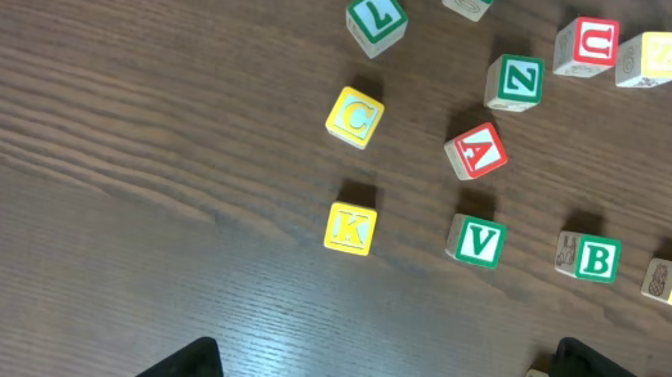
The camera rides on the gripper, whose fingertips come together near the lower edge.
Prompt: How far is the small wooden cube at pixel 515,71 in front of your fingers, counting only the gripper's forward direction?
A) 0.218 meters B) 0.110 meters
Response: A

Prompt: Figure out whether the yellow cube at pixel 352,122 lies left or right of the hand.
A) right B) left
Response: B

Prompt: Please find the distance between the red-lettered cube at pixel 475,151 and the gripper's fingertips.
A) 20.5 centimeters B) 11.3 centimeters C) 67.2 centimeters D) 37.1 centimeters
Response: A

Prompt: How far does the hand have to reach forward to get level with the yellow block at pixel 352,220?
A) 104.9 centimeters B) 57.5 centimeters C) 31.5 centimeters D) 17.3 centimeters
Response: D

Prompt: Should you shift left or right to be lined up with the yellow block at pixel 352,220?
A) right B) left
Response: B

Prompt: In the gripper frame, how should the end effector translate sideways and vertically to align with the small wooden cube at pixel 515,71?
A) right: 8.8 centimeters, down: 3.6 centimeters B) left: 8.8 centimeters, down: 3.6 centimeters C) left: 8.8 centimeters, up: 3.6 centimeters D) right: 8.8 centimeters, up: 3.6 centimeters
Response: D

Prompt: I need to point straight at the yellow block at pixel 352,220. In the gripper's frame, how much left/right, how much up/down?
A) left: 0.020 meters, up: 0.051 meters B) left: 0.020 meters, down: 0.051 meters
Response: B

